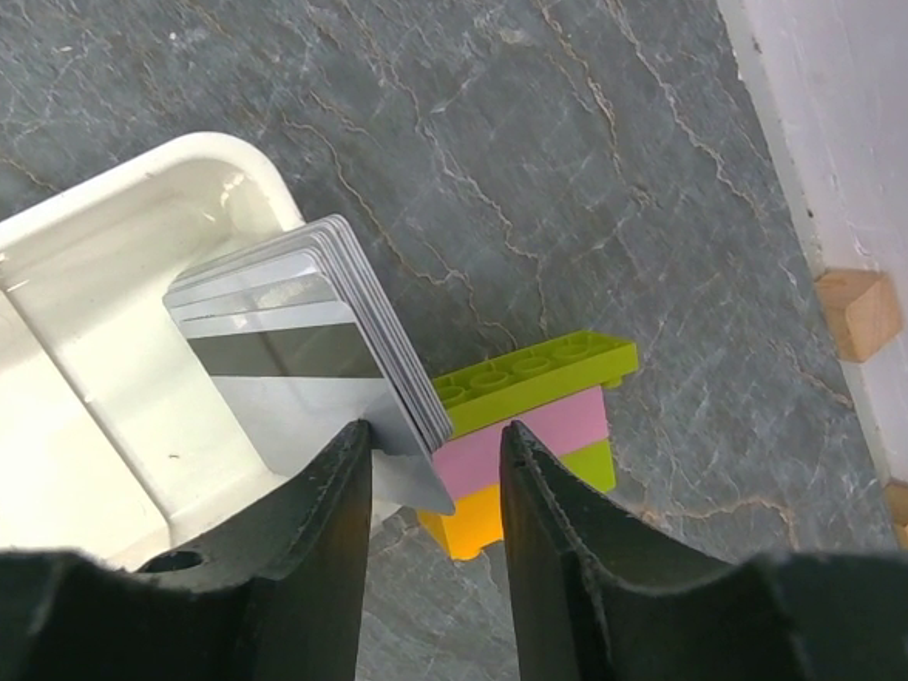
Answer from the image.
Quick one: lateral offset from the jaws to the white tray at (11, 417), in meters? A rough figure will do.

Left by 0.12 meters.

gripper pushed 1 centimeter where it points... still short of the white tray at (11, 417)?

Yes.

